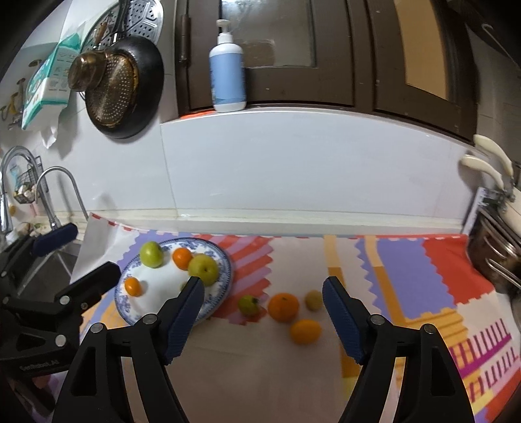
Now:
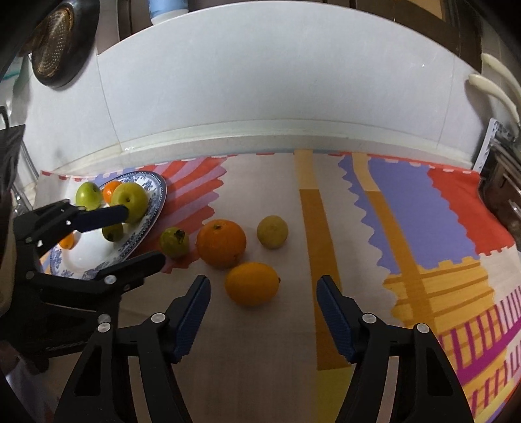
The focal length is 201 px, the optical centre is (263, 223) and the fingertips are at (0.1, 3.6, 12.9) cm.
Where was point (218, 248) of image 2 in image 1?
[285, 311]
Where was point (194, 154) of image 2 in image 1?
[246, 232]
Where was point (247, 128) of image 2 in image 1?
[290, 216]
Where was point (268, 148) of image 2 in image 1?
[304, 233]
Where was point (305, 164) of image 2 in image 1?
[331, 246]
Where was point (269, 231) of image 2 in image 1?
[312, 300]
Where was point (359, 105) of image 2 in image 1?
[373, 199]
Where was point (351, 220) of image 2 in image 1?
[361, 290]
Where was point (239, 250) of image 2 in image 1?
[296, 311]
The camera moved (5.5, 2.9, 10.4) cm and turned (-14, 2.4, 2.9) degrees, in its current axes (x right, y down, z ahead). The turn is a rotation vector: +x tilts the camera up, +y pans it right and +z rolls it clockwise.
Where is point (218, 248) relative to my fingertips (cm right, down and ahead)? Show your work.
Same point in image 1: (285, 311)
Lens distortion: too large to triangulate
Depth by eye ≈ 15.1 cm
Right of the camera = (x - centre x) × depth / focal length = (218 - 263) × 15.1 / 201 = -3.4 cm
Down from the camera = (y - centre y) × depth / focal length = (248 - 223) × 15.1 / 201 = 1.9 cm
Offset = (right, down, depth) - fingertips = (-3.4, 1.9, 15.1) - (0.1, 3.6, 12.9) = (-3.5, -1.7, 2.2) cm
Between the fingers? no
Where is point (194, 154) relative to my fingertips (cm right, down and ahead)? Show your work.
Same point in image 1: (246, 232)
Lens distortion: too large to triangulate
Depth by eye ≈ 28.5 cm
Right of the camera ≈ -10.6 cm
Down from the camera ≈ -10.7 cm
Offset = (right, down, depth) - fingertips = (-10.6, -10.7, 28.5) - (0.1, 3.6, 12.9) = (-10.7, -14.3, 15.6) cm
Between the fingers? no
